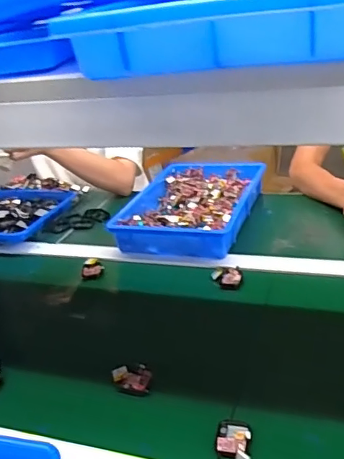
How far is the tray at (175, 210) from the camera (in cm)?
108.7
